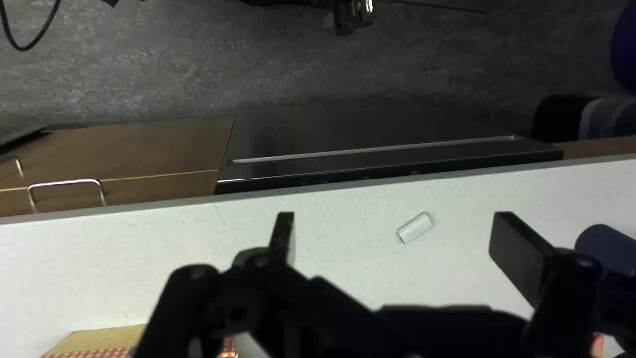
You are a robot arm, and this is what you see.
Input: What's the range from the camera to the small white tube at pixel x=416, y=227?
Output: From the lens, the small white tube at pixel x=416, y=227 is about 55.9 centimeters away.
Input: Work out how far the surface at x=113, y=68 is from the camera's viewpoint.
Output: The depth of the surface at x=113, y=68 is 118.4 centimeters.
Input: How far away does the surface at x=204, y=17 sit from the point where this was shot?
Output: In camera coordinates, the surface at x=204, y=17 has a depth of 117.2 centimeters.
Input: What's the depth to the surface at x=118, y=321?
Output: The estimated depth of the surface at x=118, y=321 from the camera is 54.5 centimeters.
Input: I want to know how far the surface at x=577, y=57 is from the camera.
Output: The camera is separated from the surface at x=577, y=57 by 143.9 centimeters.
